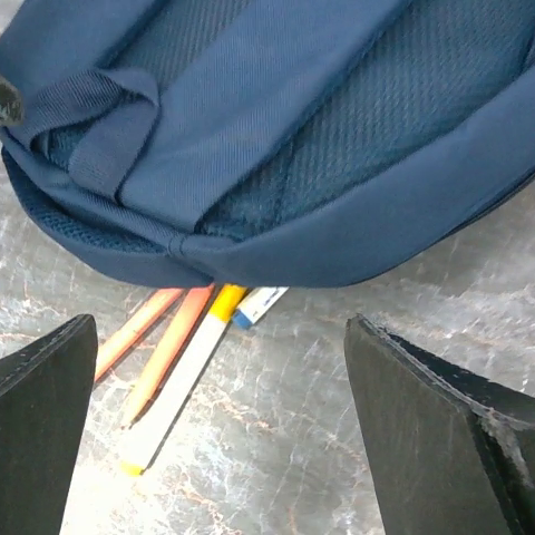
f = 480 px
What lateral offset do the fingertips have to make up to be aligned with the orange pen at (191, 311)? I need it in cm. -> Maybe 1.8 centimeters to the left.
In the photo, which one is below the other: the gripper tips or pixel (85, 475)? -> In the photo, pixel (85, 475) is below the gripper tips.
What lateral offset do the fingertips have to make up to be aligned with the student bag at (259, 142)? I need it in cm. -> Maybe 1.4 centimeters to the right.
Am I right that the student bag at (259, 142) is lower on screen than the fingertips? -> No.
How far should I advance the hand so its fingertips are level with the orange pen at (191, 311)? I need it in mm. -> 70 millimeters.
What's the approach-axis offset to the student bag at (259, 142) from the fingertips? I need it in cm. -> About 6.9 centimeters along the axis.
